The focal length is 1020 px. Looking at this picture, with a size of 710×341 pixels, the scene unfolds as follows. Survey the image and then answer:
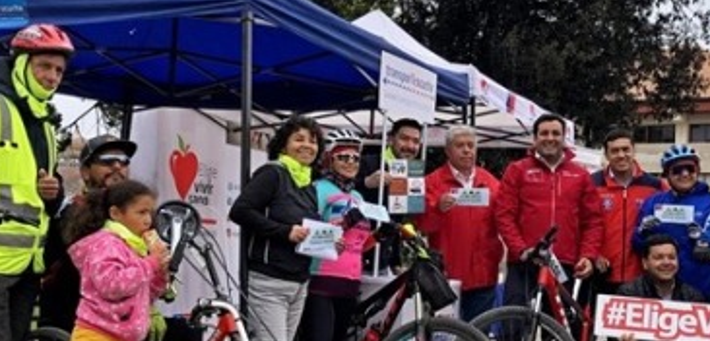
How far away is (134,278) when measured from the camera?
421 cm

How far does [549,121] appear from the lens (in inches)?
248

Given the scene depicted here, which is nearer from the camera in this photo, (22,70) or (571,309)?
(22,70)

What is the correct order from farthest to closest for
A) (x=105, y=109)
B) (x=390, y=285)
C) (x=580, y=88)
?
(x=580, y=88), (x=105, y=109), (x=390, y=285)

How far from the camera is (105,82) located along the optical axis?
883 cm

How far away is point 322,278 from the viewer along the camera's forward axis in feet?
18.3

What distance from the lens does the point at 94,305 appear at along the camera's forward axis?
13.9ft

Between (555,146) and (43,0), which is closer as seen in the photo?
(43,0)

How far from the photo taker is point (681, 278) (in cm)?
620

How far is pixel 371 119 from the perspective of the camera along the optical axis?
391 inches

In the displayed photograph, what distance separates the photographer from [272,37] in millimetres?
7401

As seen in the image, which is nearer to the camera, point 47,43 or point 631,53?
point 47,43

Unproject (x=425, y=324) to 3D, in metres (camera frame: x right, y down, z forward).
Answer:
(0.36, 0.79, 5.19)

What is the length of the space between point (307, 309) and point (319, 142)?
0.92 m

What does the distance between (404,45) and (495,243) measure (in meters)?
3.29

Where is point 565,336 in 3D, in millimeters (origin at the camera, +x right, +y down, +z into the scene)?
(1150, 908, 5452)

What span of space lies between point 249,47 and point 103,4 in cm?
72

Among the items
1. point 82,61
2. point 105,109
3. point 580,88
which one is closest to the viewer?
point 82,61

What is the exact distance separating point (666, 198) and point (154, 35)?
3.98 meters

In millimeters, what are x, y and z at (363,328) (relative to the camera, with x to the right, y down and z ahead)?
(50, 890, 5715)

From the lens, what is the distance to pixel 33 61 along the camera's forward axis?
4637 mm

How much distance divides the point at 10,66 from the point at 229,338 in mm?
1525

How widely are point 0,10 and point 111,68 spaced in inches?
125
